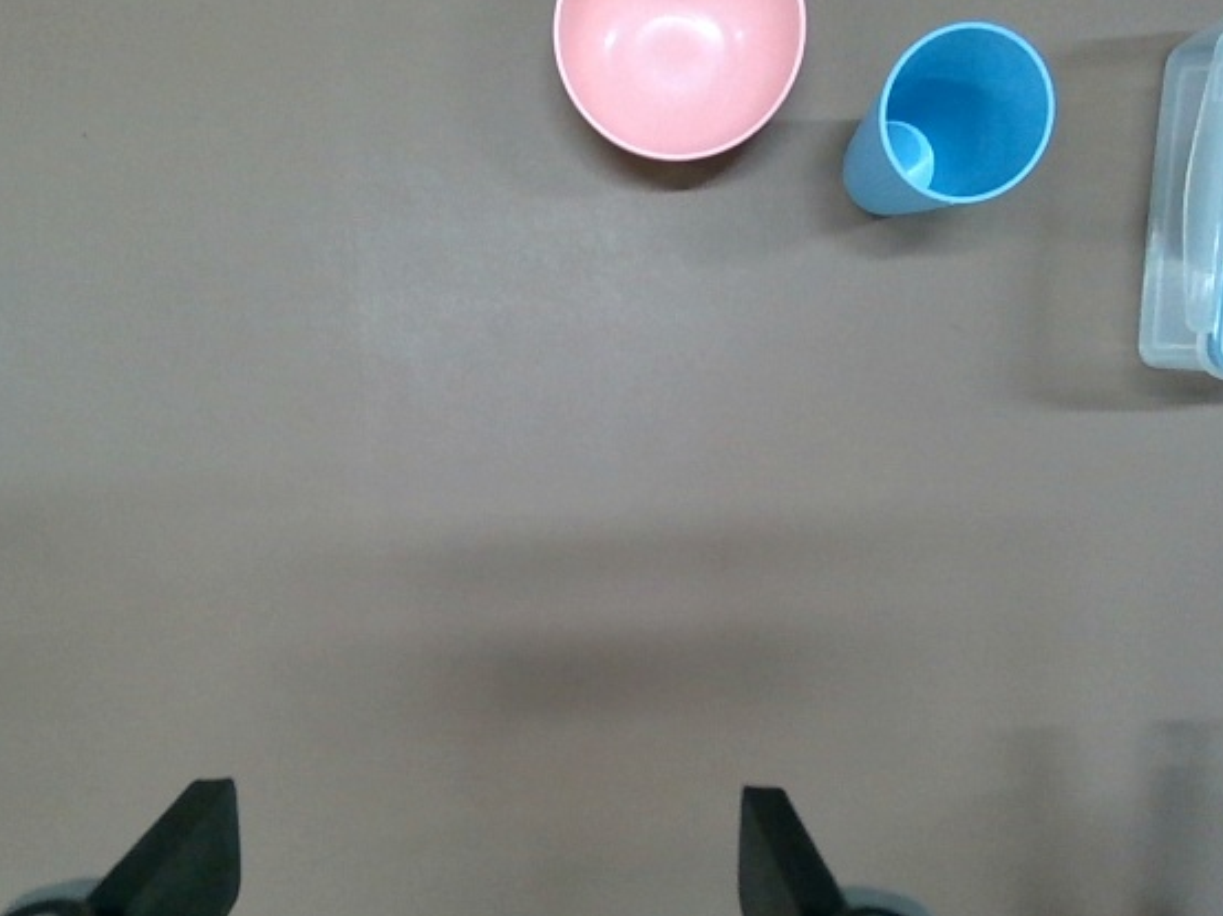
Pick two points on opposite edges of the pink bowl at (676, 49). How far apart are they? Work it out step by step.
Real span ~ 13.1 cm
Edge pixels: (557, 60), (800, 60)
Span in pixels = 800 - 557 = 243 px
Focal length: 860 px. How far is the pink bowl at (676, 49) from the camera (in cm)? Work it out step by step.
Depth = focal length * real span / span in pixels = 860 * 13.1 / 243 = 46.4 cm
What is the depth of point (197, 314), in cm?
53.3
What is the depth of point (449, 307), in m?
0.526
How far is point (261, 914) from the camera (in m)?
0.587
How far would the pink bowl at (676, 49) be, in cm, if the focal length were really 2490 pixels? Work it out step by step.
Depth = focal length * real span / span in pixels = 2490 * 13.1 / 243 = 134.2 cm
